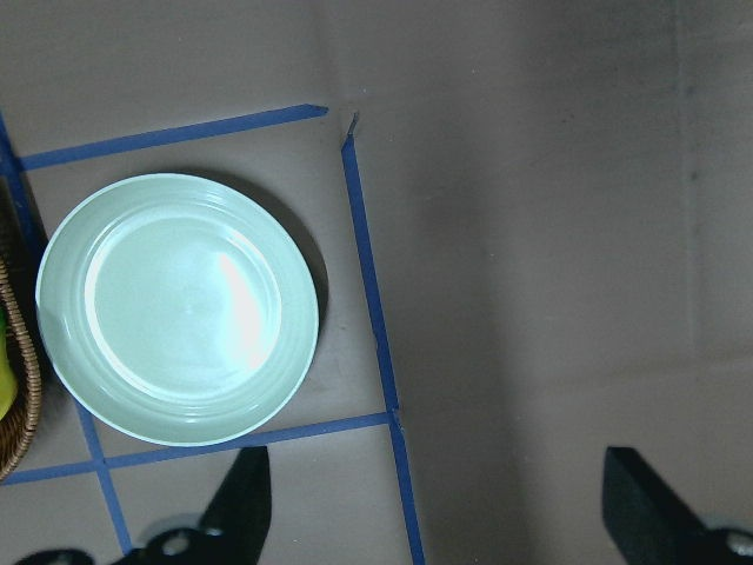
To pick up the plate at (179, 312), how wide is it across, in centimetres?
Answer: ~19.8 centimetres.
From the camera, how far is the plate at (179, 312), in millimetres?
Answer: ~410 millimetres.
